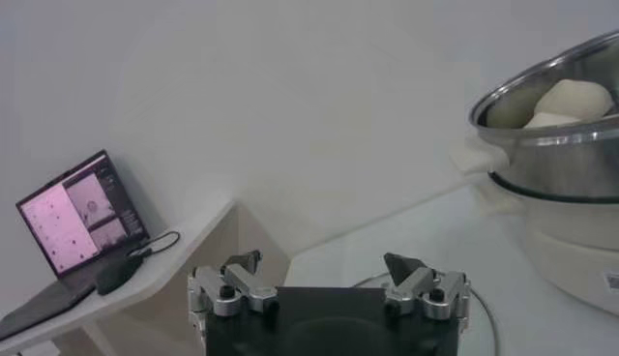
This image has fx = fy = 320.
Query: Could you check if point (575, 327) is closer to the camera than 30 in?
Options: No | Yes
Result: Yes
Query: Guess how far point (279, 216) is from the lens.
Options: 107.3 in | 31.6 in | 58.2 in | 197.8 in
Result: 31.6 in
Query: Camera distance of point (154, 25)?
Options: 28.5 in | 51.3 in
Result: 28.5 in
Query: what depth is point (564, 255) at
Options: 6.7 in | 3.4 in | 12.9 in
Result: 12.9 in
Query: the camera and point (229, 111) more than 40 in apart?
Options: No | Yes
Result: No
